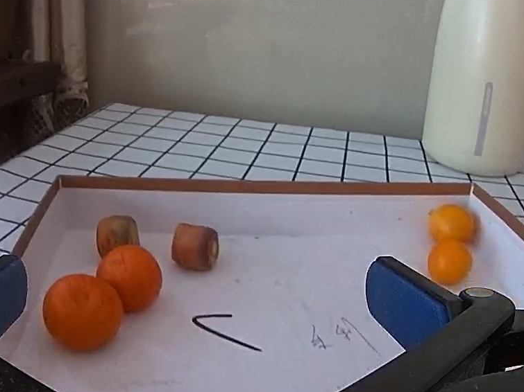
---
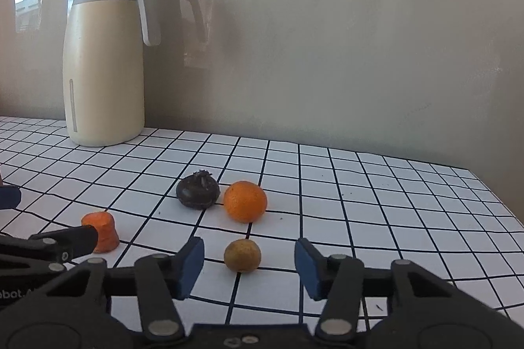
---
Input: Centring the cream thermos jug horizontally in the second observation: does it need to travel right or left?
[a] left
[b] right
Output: b
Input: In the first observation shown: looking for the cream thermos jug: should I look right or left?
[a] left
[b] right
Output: b
